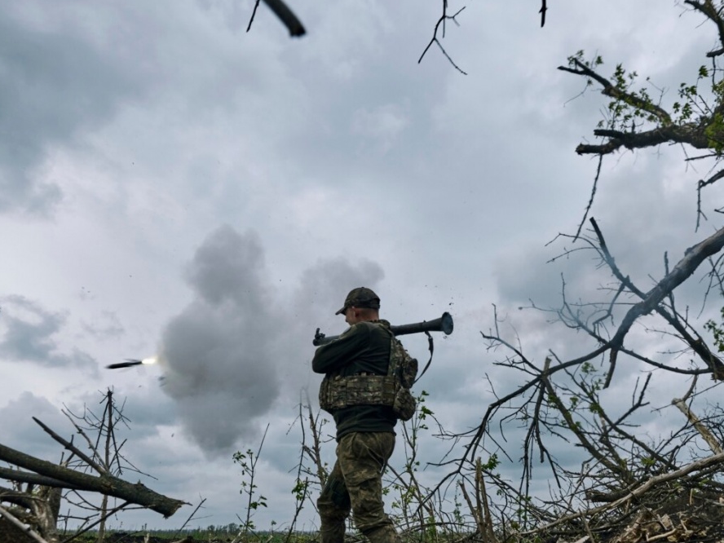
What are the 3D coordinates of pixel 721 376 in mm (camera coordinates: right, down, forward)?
(3364, 983, 6525)

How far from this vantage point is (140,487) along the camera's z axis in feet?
13.3

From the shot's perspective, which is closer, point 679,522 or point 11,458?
point 11,458

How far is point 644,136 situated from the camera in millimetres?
9338

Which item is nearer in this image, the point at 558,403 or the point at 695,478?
the point at 695,478

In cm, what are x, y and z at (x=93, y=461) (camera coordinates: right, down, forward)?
(-163, 115, 409)

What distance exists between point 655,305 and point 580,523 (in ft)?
7.44

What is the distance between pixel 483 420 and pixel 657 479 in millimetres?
2063

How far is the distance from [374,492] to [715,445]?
2.94m

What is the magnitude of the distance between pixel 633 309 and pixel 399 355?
7.99 feet

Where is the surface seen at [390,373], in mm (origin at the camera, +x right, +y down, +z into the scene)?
(247, 877, 5919)

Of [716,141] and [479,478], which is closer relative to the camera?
[479,478]

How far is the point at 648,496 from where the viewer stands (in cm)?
550

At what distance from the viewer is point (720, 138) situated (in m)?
7.64

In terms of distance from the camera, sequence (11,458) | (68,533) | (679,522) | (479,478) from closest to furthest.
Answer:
(479,478) → (11,458) → (679,522) → (68,533)

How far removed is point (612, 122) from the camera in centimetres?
928

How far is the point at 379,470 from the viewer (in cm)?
575

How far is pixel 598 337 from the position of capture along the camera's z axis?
6743 mm

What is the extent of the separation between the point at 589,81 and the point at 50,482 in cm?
854

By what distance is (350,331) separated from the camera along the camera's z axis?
5.94 m

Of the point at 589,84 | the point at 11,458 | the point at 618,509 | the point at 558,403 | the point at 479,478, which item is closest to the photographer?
the point at 479,478

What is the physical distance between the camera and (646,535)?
4661mm

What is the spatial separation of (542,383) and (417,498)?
181cm
